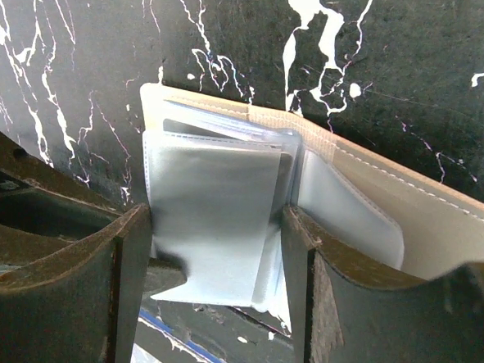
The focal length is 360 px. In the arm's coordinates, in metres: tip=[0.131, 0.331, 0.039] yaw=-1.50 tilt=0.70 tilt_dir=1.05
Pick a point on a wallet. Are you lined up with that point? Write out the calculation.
Wallet: pixel (242, 160)
Where the gripper would land if it went straight down: (216, 212)
Gap right in the image ≈ 0.012 m
Gap up in the image ≈ 0.026 m
Image right, in the arm's axes = (cos(yaw), sin(yaw)) = (cos(-1.50), sin(-1.50)) = (0.071, -0.997)
Image up, in the arm's axes = (-sin(yaw), cos(yaw)) = (0.997, 0.071)
Move = gap right × image right + gap up × image up = 0.012 × (0.071, -0.997) + 0.026 × (0.997, 0.071) = (0.027, -0.010) m
Target = tip + move = (0.131, 0.331) + (0.027, -0.010) = (0.158, 0.321) m
Length of the move = √(0.027² + (-0.010)²) = 0.029 m
Lined up (within 0.02 m)? 0.029 ≥ 0.02, so no
